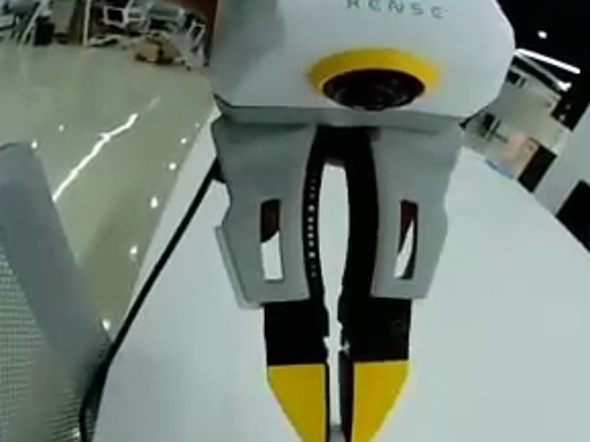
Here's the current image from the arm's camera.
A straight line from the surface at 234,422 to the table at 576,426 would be 40.2 cm long.
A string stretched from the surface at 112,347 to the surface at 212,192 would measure 28.7 cm.
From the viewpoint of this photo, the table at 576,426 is 38.4 cm away.
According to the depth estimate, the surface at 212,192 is 54.7 cm from the camera.
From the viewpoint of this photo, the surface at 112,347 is 29.1 cm away.
